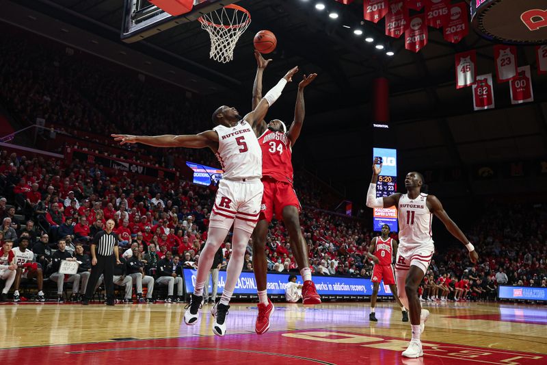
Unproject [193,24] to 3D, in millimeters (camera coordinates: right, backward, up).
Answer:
(-3820, -22906, 7509)

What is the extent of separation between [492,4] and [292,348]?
8819 millimetres

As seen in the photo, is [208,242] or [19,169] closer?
[208,242]

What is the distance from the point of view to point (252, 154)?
16.6 feet

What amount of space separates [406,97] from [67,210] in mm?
22431

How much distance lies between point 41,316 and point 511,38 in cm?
1185

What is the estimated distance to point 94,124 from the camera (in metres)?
22.8

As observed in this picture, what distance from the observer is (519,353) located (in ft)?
18.2

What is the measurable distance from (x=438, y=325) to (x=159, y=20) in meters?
7.99

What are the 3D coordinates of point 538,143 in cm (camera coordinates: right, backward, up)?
(1668, -3033, 245)

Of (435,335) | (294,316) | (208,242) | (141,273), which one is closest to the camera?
(208,242)

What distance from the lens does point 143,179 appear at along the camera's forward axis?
2117 centimetres

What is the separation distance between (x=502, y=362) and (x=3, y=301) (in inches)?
403

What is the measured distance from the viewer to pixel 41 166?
54.7ft

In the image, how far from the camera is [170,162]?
23.3 metres

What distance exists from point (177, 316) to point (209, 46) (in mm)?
19388

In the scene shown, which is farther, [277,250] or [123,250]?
[277,250]

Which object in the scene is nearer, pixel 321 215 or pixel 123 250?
pixel 123 250

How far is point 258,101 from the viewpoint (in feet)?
19.1

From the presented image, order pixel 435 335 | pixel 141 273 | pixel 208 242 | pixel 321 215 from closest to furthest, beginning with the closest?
pixel 208 242, pixel 435 335, pixel 141 273, pixel 321 215

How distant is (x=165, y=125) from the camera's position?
26.4 metres

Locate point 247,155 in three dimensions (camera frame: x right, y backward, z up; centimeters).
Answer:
(-27, -502, 29)

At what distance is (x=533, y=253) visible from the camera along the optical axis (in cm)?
2833
